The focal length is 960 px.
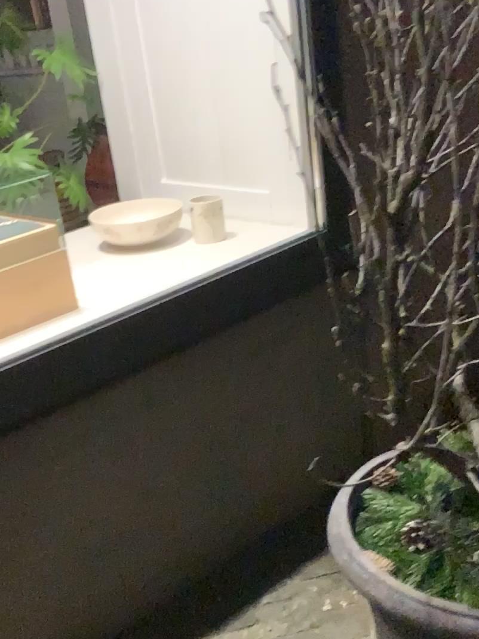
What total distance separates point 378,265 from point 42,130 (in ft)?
5.46

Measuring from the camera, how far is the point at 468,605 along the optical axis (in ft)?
4.62

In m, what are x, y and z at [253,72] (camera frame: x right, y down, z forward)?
(0.03, -0.60, 2.38)

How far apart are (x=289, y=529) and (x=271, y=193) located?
0.84 meters

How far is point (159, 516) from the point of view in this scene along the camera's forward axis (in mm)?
1994

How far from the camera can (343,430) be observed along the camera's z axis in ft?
7.93

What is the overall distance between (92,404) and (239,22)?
3.47ft

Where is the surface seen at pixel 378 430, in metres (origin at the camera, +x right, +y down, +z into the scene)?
(0.34, 0.27, 2.34)

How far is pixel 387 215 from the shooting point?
5.54 feet

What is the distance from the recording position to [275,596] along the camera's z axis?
206 cm

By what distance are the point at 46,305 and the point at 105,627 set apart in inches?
26.4

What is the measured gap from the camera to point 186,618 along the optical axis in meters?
2.01

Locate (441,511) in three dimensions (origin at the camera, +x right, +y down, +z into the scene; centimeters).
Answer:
(34, 32, 159)

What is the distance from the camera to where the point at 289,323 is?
2200 mm

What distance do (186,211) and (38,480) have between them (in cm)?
94

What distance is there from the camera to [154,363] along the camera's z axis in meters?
1.91

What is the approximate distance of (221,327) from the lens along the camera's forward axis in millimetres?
2032
